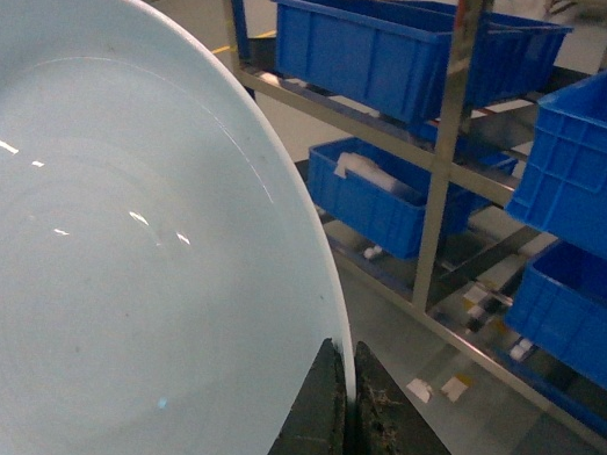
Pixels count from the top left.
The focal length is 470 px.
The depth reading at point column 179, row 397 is 12.2 cm.
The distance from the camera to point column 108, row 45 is 11.3 cm.
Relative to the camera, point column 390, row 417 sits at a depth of 7.3 cm.
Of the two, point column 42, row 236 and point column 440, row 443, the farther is point column 42, row 236.
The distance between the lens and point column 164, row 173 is 11.9 cm.
